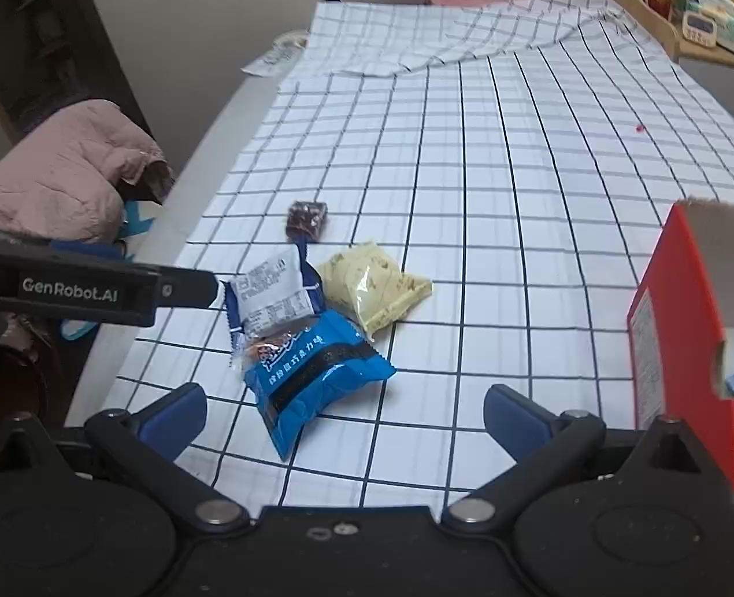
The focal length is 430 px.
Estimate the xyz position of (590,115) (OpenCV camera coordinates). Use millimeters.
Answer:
(287, -228, 457)

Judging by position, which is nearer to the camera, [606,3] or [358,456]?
[358,456]

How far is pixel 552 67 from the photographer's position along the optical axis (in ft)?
1.825

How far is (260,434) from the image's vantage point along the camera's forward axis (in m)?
0.269

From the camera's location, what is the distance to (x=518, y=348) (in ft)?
0.924

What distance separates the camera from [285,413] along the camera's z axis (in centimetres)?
25.3

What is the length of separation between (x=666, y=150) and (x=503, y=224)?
264mm

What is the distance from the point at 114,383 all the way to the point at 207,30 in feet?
3.147

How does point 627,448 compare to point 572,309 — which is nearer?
point 627,448

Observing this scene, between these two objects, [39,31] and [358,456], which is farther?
[39,31]

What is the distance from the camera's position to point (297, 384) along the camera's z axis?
0.837ft

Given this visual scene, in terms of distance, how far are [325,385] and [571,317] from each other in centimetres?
18.2

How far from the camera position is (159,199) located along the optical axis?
1021mm

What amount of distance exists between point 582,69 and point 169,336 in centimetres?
67.8

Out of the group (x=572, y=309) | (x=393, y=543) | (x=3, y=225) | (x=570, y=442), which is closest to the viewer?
(x=393, y=543)

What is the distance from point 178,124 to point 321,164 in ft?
2.934

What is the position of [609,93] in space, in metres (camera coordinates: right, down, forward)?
(0.348, -0.286, 0.490)

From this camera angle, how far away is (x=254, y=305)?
31.1 centimetres

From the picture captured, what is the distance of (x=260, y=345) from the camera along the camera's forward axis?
0.970ft

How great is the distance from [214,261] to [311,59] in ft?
1.613

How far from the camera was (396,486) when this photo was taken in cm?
23.7

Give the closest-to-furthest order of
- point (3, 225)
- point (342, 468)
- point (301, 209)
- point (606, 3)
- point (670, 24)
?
point (342, 468) → point (301, 209) → point (670, 24) → point (606, 3) → point (3, 225)

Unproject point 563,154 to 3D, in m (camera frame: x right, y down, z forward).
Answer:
(0.214, -0.154, 0.412)
